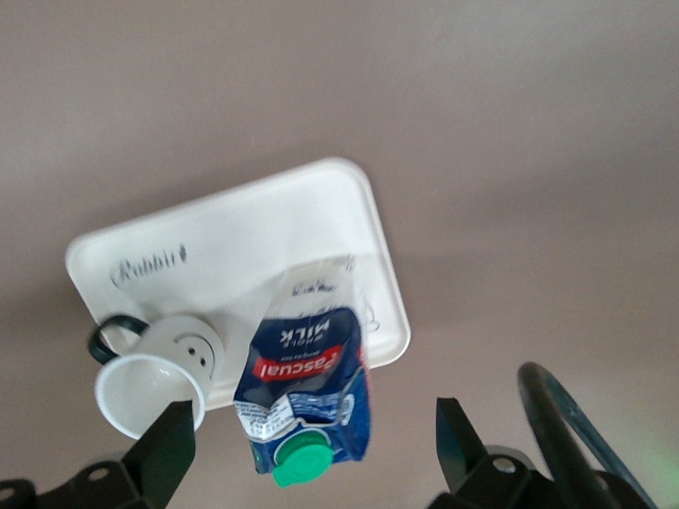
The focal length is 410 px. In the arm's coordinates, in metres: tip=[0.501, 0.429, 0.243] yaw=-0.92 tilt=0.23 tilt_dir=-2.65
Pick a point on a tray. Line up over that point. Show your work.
Tray: pixel (232, 245)
Going straight down, the gripper lands at: (336, 234)
Gap right in the image ≈ -0.100 m
Gap up in the image ≈ -0.009 m
Image right, in the arm's axes = (cos(yaw), sin(yaw)) = (cos(-0.92), sin(-0.92)) = (0.606, -0.796)
Image up, in the arm's axes = (-sin(yaw), cos(yaw)) = (0.796, 0.606)
Move = gap right × image right + gap up × image up = -0.100 × (0.606, -0.796) + (-0.009) × (0.796, 0.606) = (-0.068, 0.074) m
Target = tip + move = (0.501, 0.429) + (-0.068, 0.074) = (0.433, 0.503) m
Distance to move = √((-0.068)² + 0.074²) = 0.100 m
Lined up before moving (within 0.02 m)? 0.100 ≥ 0.02, so no
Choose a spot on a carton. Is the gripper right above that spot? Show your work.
Carton: pixel (308, 381)
Going straight down, the gripper lands at: (336, 234)
Gap right in the image ≈ -0.008 m
Gap up in the image ≈ -0.023 m
Image right, in the arm's axes = (cos(yaw), sin(yaw)) = (cos(-0.92), sin(-0.92)) = (0.606, -0.796)
Image up, in the arm's axes = (-sin(yaw), cos(yaw)) = (0.796, 0.606)
Move = gap right × image right + gap up × image up = -0.008 × (0.606, -0.796) + (-0.023) × (0.796, 0.606) = (-0.023, -0.008) m
Target = tip + move = (0.501, 0.429) + (-0.023, -0.008) = (0.478, 0.421) m
Distance to move = √((-0.023)² + (-0.008)²) = 0.024 m
Lined up (within 0.02 m)? 0.024 ≥ 0.02, so no
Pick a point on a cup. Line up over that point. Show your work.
Cup: pixel (158, 376)
Going straight down, the gripper lands at: (336, 234)
Gap right in the image ≈ -0.173 m
Gap up in the image ≈ -0.128 m
Image right, in the arm's axes = (cos(yaw), sin(yaw)) = (cos(-0.92), sin(-0.92)) = (0.606, -0.796)
Image up, in the arm's axes = (-sin(yaw), cos(yaw)) = (0.796, 0.606)
Move = gap right × image right + gap up × image up = -0.173 × (0.606, -0.796) + (-0.128) × (0.796, 0.606) = (-0.207, 0.060) m
Target = tip + move = (0.501, 0.429) + (-0.207, 0.060) = (0.294, 0.489) m
Distance to move = √((-0.207)² + 0.060²) = 0.216 m
Lined up before moving (within 0.02 m)? 0.216 ≥ 0.02, so no
